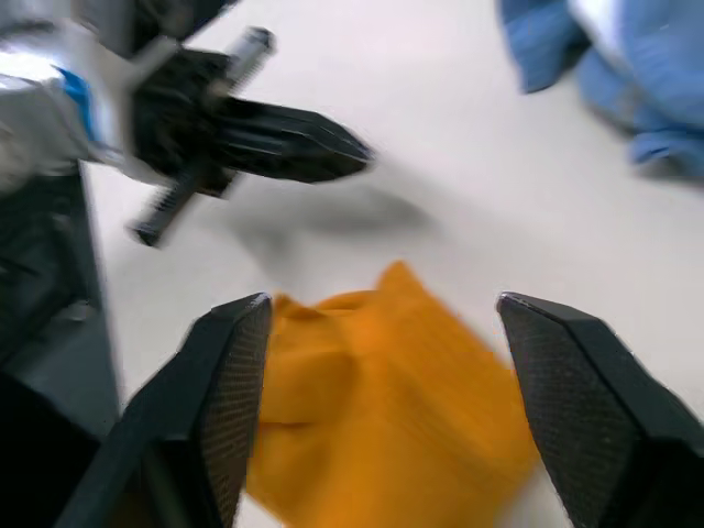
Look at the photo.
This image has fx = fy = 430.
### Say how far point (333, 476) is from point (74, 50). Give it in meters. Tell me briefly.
Straight line: 0.197 meters.

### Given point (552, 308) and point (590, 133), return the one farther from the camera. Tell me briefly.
Point (590, 133) is further.

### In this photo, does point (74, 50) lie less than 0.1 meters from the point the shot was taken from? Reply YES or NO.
NO

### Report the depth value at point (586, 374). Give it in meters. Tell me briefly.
It's 0.066 meters away.

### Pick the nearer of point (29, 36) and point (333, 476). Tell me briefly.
The nearer one is point (333, 476).

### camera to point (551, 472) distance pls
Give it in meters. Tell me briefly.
Point (551, 472) sits about 0.077 meters away.

